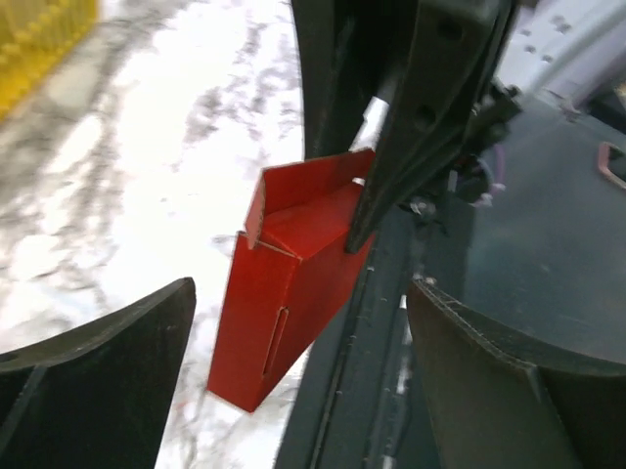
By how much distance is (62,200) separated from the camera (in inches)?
13.81

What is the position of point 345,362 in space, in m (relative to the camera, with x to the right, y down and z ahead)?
(0.030, 0.123, 0.380)

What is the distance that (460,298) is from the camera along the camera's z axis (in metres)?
0.451

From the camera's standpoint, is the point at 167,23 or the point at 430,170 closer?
the point at 430,170

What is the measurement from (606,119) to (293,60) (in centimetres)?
63.2

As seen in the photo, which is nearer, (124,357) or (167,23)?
(124,357)

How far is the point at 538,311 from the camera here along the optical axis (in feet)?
1.600

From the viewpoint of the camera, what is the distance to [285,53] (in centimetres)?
52.5

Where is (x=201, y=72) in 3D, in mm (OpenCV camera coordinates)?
(-139, -203, 463)

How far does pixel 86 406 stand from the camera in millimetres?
80

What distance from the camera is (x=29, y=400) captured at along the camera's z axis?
64mm

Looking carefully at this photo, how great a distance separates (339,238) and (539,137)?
2.062ft

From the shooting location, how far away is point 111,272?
0.340 metres

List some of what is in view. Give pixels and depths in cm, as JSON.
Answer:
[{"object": "paper box", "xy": [279, 303], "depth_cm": 14.2}]

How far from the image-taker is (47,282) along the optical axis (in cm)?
32.0

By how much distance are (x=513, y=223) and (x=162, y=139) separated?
0.469 m

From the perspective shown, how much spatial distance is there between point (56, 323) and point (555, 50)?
50.9cm

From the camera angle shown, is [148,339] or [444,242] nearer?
[148,339]
